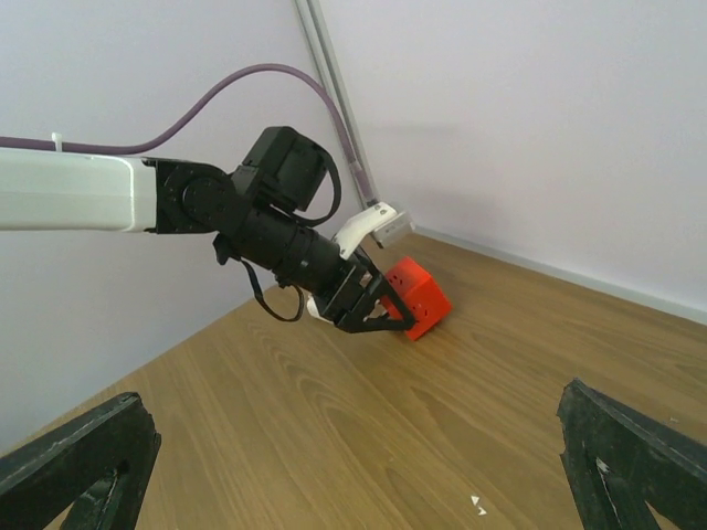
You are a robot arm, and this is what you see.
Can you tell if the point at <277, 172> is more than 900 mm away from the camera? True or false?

False

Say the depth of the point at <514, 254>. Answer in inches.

Roughly 22.3 in

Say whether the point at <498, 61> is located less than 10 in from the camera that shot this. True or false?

False

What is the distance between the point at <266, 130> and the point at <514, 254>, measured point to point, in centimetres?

Roughly 35.1 cm

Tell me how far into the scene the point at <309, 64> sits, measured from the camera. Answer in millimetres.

Roughly 685 mm

